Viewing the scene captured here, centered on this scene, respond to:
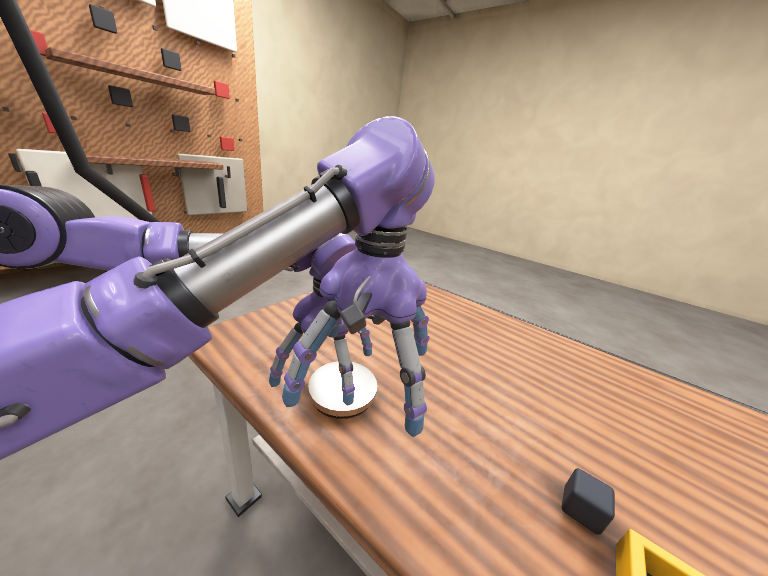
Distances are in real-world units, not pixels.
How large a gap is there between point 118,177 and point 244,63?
1.59 metres

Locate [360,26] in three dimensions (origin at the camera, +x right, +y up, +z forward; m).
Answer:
(-0.364, 4.051, 4.367)

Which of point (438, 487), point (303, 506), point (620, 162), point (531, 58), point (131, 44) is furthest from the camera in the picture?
point (531, 58)

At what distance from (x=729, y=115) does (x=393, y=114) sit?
469.7 cm

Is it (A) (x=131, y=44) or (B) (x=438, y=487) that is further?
(A) (x=131, y=44)

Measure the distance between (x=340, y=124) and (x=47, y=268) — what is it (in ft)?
13.35

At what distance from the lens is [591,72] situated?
384.9 centimetres

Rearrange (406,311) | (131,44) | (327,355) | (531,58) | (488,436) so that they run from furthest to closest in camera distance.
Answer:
(531,58) → (131,44) → (327,355) → (488,436) → (406,311)

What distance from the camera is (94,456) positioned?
120.8 cm

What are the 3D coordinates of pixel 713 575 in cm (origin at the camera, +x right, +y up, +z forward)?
(50.7, -44.2, 43.3)

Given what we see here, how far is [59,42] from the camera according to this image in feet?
6.19

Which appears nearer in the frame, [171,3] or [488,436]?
[488,436]

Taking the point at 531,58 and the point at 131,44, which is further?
the point at 531,58

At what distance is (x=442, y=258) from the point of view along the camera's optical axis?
4416 millimetres

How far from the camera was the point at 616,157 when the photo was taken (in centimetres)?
392.0

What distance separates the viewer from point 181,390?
5.154 feet

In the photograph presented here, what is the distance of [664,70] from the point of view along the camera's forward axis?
3.46 metres

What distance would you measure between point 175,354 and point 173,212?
3.22 metres

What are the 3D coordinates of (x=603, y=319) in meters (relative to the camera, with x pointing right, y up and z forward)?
(2.396, -0.344, 3.077)

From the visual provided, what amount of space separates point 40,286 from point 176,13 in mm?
2476

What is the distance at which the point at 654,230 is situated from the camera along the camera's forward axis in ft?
12.73

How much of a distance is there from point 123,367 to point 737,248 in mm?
5624

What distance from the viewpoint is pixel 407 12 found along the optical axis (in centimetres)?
480.1
